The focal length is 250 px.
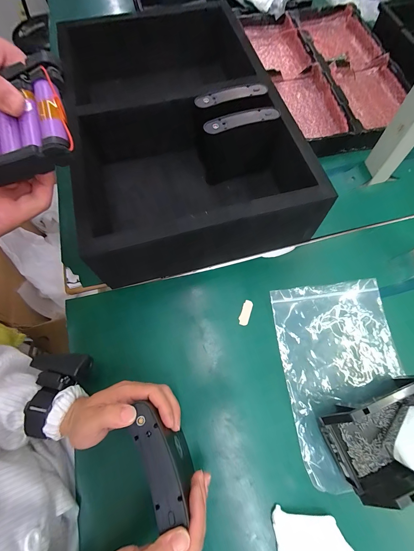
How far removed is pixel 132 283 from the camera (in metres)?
0.43

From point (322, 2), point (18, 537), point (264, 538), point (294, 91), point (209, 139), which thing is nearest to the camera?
point (18, 537)

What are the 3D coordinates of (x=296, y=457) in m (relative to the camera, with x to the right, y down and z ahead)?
(0.121, 0.247, 0.323)

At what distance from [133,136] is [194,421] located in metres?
0.49

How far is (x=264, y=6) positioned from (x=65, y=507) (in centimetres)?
106.6

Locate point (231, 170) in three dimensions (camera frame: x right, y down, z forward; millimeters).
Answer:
(46, -195, 491)

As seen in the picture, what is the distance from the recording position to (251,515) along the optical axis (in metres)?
0.30

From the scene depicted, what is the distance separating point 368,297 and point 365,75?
577 mm

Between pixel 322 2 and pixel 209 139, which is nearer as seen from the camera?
pixel 209 139

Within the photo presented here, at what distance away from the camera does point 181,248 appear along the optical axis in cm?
37.4

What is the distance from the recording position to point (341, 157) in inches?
21.55

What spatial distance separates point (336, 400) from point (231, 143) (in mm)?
461

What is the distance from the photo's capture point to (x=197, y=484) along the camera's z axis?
0.818 ft

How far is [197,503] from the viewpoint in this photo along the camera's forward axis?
0.23 m

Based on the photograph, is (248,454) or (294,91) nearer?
(248,454)

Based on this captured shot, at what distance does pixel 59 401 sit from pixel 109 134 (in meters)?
0.44

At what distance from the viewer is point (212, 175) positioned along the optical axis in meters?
0.51

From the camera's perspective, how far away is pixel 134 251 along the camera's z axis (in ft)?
1.12

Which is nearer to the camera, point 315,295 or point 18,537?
point 18,537

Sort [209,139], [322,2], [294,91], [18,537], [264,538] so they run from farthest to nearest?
[322,2]
[294,91]
[209,139]
[264,538]
[18,537]

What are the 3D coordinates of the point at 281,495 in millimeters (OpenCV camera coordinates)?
(96, 285, 307)

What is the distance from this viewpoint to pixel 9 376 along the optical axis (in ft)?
1.00

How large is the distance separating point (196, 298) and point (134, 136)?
319 mm
